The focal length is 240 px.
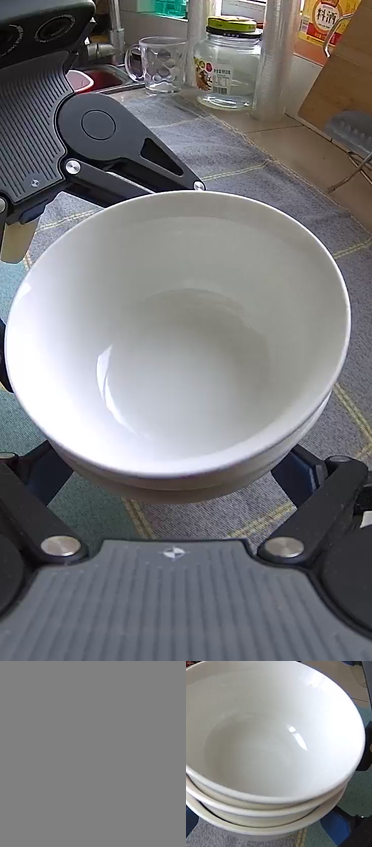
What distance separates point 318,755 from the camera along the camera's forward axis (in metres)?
0.143

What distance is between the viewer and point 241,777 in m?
0.137

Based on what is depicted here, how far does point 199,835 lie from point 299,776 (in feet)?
0.381

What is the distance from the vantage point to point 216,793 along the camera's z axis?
8.6cm

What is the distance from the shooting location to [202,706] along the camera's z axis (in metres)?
0.134

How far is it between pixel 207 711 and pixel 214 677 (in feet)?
0.074

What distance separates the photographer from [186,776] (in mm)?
91

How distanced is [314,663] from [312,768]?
1.306 feet

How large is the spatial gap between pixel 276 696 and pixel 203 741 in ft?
0.188

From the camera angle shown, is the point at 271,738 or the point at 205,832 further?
the point at 205,832

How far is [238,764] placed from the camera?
142 millimetres

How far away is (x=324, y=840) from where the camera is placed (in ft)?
0.661

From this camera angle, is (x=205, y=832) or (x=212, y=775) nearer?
(x=212, y=775)

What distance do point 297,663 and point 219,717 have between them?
6.2 centimetres

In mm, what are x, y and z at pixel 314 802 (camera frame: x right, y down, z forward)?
(15, 20, 94)

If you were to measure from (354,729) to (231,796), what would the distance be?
7.4 centimetres

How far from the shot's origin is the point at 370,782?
0.824ft

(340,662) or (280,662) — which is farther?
(340,662)

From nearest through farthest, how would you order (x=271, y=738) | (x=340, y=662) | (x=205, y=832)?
1. (x=271, y=738)
2. (x=205, y=832)
3. (x=340, y=662)

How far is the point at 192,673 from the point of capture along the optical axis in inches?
4.92

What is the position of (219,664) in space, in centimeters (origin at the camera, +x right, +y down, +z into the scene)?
(-3.7, -5.7, 13.7)

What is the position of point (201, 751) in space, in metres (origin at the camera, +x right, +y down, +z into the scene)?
(-0.045, -0.001, 0.130)

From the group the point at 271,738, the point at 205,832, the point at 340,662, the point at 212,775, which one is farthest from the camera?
the point at 340,662
